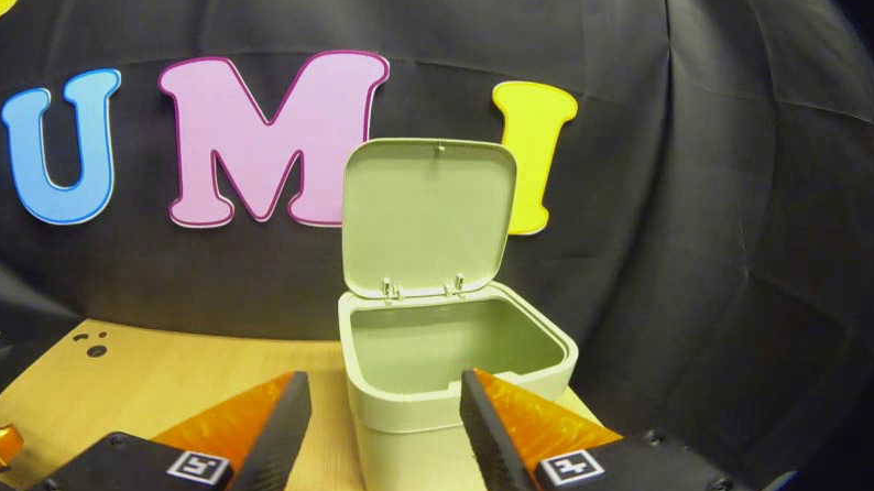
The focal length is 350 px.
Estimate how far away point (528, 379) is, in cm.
22.6
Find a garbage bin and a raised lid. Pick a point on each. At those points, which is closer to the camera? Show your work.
Garbage bin: pixel (439, 414), depth ~ 21.4 cm
Raised lid: pixel (428, 217), depth ~ 37.1 cm
Compare the depths: 21.4 < 37.1
Closer: garbage bin
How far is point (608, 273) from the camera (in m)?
0.66
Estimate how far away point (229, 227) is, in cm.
54.5
